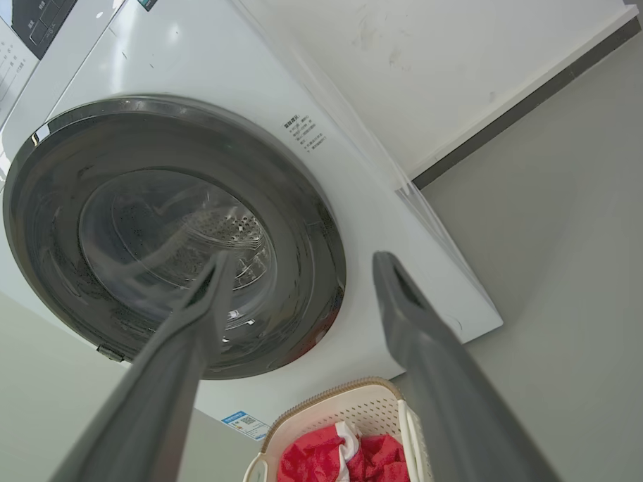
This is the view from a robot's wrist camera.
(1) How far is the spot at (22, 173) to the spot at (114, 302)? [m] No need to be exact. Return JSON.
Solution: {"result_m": 0.25}
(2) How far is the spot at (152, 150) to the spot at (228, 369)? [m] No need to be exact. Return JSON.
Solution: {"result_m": 0.40}
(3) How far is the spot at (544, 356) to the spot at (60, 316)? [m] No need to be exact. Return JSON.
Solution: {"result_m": 0.78}
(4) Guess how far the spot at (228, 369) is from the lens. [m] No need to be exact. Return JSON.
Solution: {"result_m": 0.60}
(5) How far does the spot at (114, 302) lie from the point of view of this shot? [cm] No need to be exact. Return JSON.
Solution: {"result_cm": 56}
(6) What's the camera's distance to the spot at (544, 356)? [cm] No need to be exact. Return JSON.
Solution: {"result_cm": 56}
